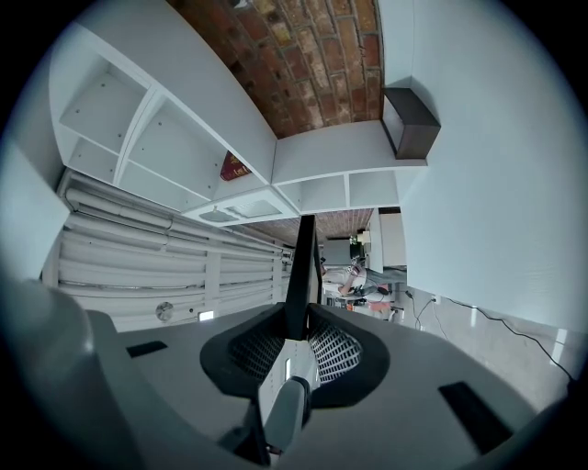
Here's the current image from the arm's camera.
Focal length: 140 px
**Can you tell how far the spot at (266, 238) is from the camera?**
About 2.80 m.

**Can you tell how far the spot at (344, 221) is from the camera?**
About 1.75 m.

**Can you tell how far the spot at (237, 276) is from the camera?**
About 2.31 m.

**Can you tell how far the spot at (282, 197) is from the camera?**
About 0.53 m.

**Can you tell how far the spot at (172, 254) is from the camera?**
About 1.32 m.

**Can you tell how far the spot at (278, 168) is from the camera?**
About 0.45 m.

